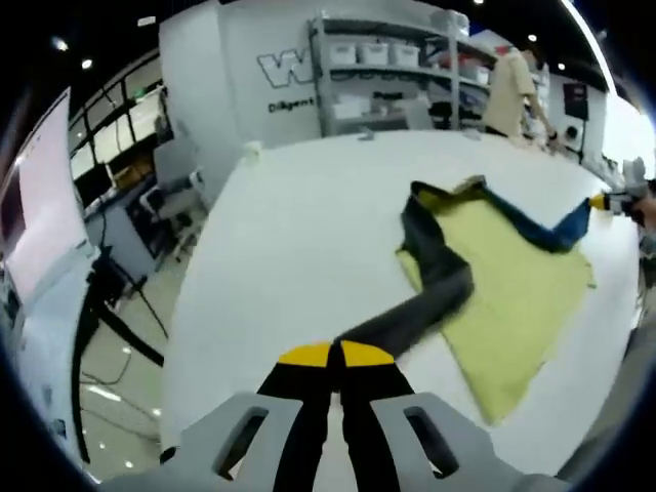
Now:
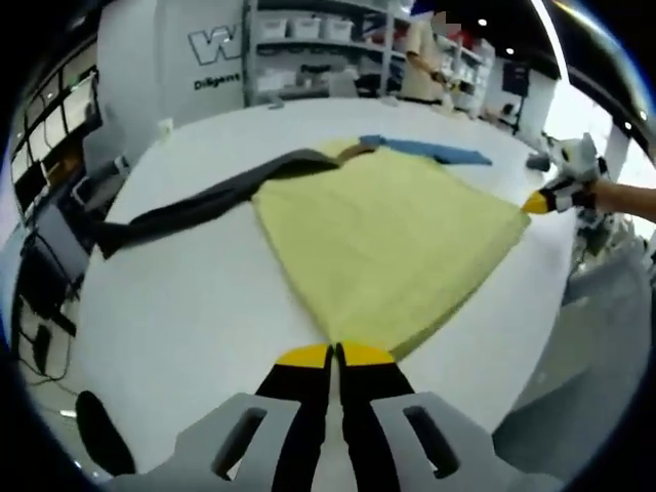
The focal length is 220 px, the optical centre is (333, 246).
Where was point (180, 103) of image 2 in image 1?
[255, 124]
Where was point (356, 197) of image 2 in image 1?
[484, 255]
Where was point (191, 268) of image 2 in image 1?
[328, 323]
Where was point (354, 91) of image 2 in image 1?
[429, 121]
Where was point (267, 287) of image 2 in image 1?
[419, 350]
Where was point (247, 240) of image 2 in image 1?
[390, 297]
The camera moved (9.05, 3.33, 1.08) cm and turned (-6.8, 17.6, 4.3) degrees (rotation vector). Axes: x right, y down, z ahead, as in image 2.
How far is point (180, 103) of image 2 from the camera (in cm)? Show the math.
Match in image 1: (255, 124)
Lens distortion: too large to triangulate
Depth by eye ≈ 155.8 cm
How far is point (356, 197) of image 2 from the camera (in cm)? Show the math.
Match in image 1: (484, 255)
Lens distortion: too large to triangulate
Depth by eye ≈ 28.7 cm
